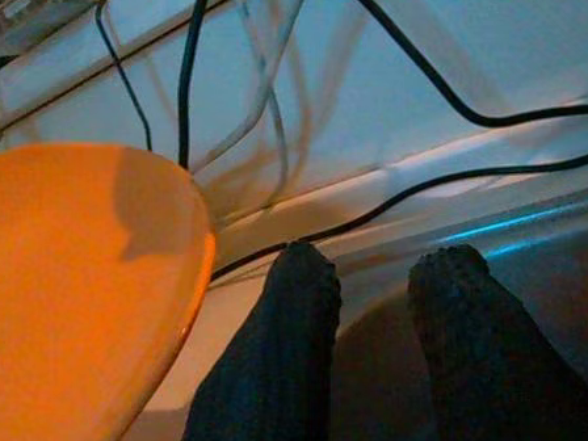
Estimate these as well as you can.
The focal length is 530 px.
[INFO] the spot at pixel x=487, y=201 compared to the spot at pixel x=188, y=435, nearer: the spot at pixel x=188, y=435
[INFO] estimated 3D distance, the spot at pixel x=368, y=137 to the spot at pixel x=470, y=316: 12.9 inches
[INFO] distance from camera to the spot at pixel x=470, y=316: 2.9 inches
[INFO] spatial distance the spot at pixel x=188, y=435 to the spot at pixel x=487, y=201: 12.2 inches
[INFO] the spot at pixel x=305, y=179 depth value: 16.8 inches
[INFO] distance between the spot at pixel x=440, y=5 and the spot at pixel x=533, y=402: 12.8 inches
